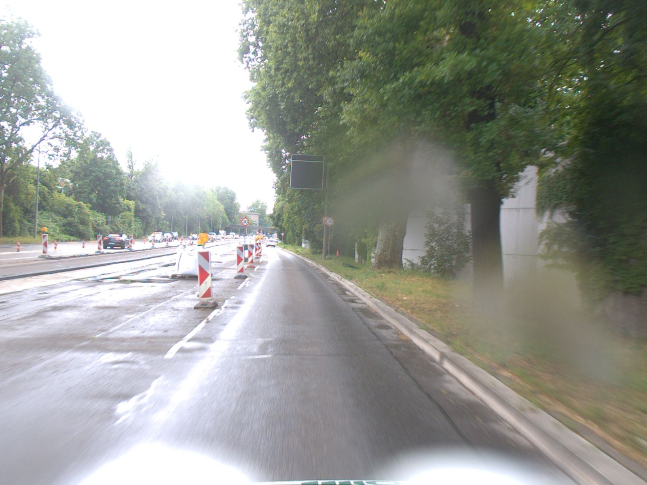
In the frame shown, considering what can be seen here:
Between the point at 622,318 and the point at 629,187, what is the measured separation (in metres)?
2.53

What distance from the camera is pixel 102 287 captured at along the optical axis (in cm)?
1951

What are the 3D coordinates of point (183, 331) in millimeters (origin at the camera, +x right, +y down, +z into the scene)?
(-2282, 1386, 10633)

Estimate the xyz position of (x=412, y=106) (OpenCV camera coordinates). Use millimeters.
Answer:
(1712, -2488, 12539)

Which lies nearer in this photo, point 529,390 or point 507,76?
point 529,390

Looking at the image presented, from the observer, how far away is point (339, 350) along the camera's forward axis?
908 cm

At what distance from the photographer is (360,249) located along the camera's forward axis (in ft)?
146

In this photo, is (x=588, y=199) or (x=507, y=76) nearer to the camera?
(x=507, y=76)

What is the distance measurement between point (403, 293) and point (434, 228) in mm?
10876

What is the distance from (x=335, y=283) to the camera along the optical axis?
75.9 feet

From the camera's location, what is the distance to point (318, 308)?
14.7m

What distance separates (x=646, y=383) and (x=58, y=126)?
56878 mm

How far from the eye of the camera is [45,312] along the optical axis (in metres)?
12.9

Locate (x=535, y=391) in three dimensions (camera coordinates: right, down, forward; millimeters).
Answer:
(1966, 1313, 6070)

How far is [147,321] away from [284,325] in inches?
99.3

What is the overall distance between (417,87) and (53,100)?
165 ft

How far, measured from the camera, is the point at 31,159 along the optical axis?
215 ft

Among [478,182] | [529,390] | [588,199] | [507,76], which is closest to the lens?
[529,390]

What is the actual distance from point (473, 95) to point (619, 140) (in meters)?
3.13

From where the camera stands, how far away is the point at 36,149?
5891cm

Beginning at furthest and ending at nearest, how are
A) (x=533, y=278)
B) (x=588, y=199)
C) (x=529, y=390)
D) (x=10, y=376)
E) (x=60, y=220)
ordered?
(x=60, y=220) > (x=533, y=278) > (x=588, y=199) > (x=10, y=376) > (x=529, y=390)

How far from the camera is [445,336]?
932cm
